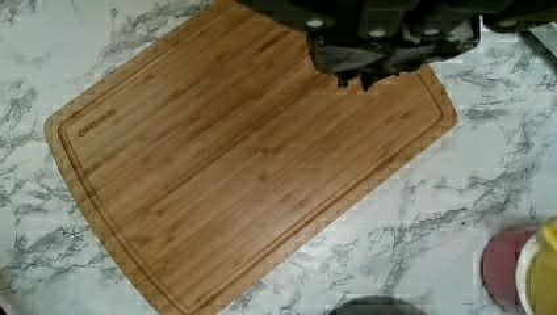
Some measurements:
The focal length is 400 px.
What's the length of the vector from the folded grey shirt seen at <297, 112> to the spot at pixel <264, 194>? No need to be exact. I can't tell, because I don't see any folded grey shirt.
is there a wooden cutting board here Yes.
